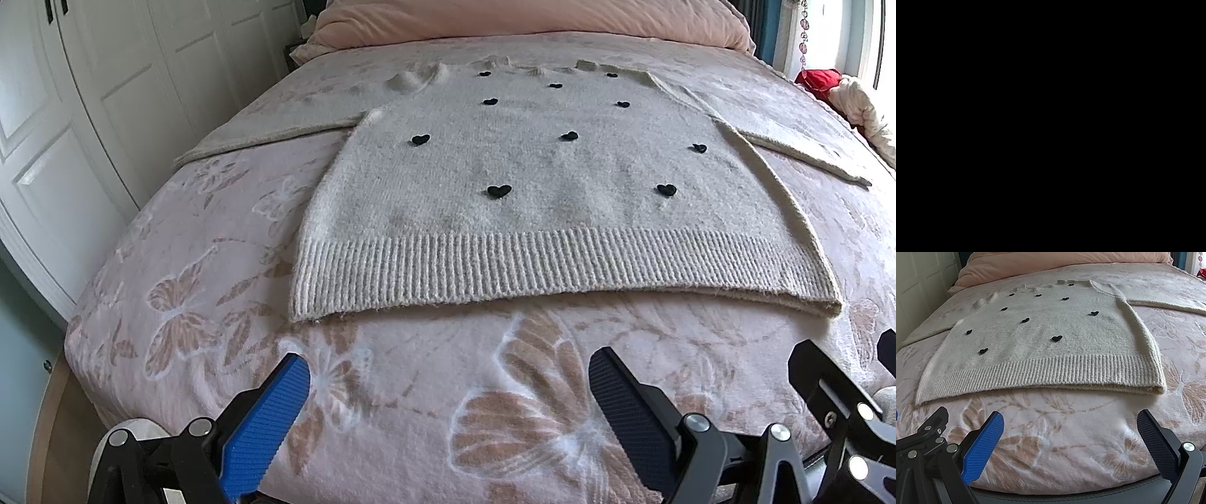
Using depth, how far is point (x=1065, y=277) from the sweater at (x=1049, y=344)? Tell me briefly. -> Close to 22.5 inches.
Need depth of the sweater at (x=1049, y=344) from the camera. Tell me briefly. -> Its depth is about 12.1 inches.
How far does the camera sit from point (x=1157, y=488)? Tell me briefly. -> Its depth is about 5.5 inches.
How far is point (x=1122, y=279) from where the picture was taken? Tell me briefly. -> I'd say 24.1 inches.
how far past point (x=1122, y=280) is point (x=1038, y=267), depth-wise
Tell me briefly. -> Roughly 11.0 inches farther from the camera.
